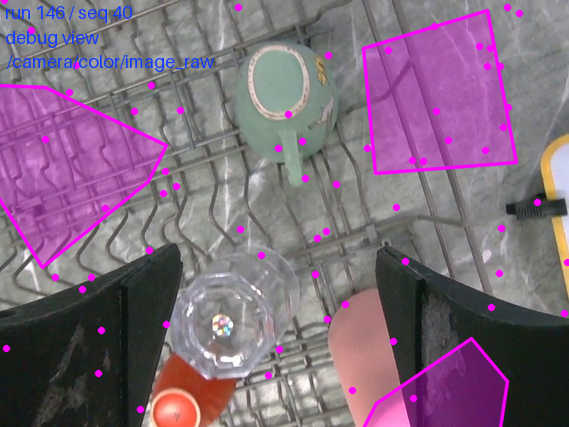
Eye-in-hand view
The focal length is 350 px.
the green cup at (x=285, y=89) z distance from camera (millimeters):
233
